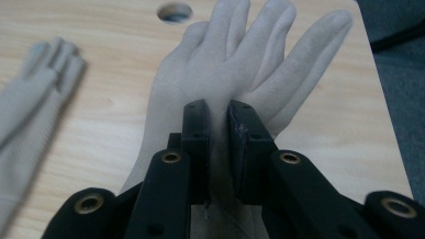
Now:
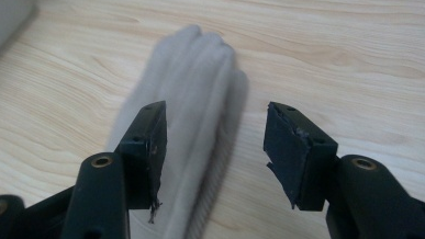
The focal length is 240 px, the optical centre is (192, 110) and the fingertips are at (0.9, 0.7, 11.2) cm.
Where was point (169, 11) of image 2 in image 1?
[77, 43]
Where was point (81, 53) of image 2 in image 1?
out of view
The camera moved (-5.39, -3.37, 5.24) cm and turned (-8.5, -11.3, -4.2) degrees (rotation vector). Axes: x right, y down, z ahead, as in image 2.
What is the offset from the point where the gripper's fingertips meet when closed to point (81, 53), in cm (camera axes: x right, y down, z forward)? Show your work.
Match in image 1: out of view, so can't triangulate
Depth by eye: about 25.4 cm
Right of the camera: about -11.9 cm
Down from the camera: about -6.1 cm
From the fingertips = (right, down, depth) - fingertips = (-11.9, -6.1, 25.4) - (0.9, 0.7, 11.2) = (-12.8, -6.8, 14.2) cm
Would closing now pinch that exact spot? no
